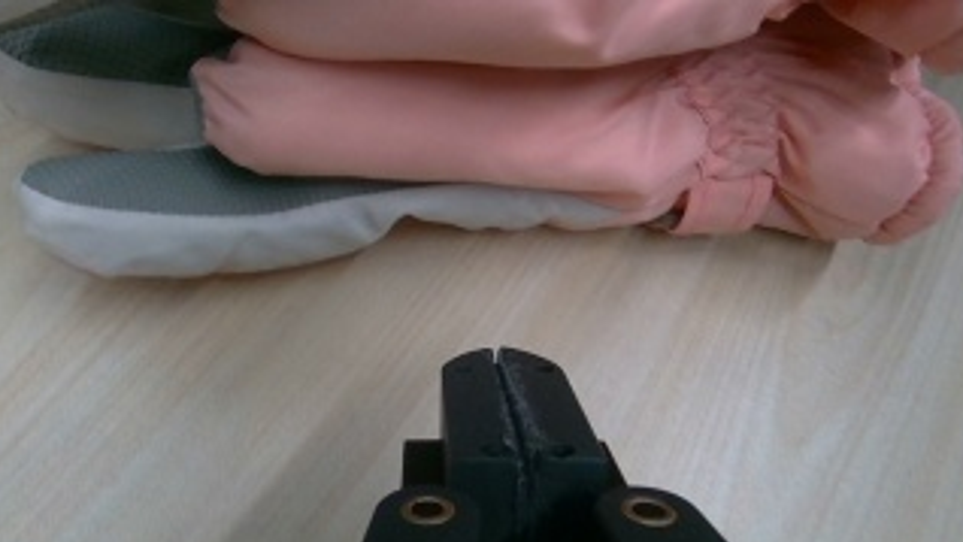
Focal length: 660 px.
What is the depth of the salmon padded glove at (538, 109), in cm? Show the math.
Real size ≈ 16.5 cm
Endpoints: (203, 94), (959, 129)
Size in pixels = √((959 - 203)² + (129 - 94)²) = 757 px
Depth = focal length · real size / size in pixels = 660 · 16.5 / 757 = 14.4 cm
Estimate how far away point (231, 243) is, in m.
0.132
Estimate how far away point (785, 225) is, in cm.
17.0
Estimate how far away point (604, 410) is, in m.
0.153
